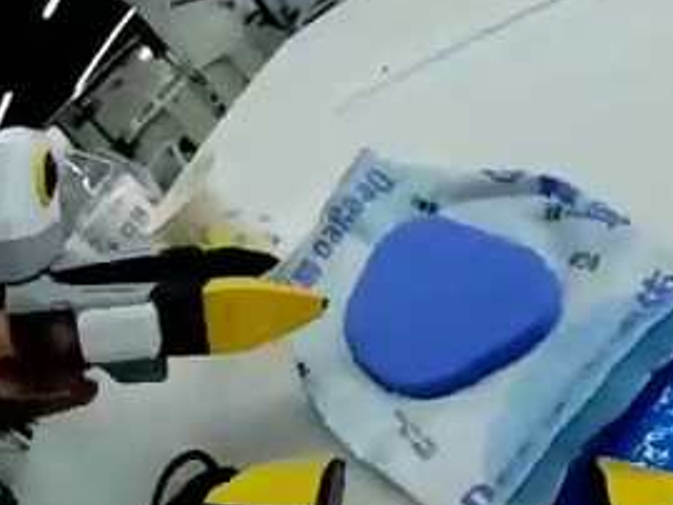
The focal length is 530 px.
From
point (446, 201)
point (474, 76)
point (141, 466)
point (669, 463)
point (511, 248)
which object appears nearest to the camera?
point (669, 463)

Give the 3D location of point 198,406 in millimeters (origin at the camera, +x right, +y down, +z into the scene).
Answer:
(-88, 93, 309)

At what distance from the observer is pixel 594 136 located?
0.700 ft

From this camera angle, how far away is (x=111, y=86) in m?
5.088

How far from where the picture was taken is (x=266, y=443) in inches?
9.39

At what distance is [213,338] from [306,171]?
26.8cm

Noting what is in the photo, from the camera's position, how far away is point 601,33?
0.266 metres

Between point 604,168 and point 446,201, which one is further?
point 446,201

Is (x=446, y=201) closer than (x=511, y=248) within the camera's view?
No

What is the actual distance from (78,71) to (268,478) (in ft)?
19.827

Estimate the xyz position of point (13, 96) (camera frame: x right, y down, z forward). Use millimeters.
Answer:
(-3624, -1593, 4809)

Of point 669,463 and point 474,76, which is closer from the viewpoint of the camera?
point 669,463

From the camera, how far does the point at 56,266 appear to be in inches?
9.63

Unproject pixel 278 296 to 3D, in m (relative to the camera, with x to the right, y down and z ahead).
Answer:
(-0.022, 0.016, 0.196)

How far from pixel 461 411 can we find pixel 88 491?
1.123 ft

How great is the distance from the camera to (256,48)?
343.6cm

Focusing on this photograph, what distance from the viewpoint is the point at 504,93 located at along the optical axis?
0.969ft

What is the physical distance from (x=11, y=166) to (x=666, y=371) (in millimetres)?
253

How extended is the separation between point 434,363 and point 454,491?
0.172 ft

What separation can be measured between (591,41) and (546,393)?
0.228 meters

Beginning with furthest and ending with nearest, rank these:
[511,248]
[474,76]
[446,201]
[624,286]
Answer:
[474,76] > [446,201] > [511,248] > [624,286]

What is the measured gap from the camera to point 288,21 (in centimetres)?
310.8

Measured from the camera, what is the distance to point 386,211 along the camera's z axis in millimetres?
273
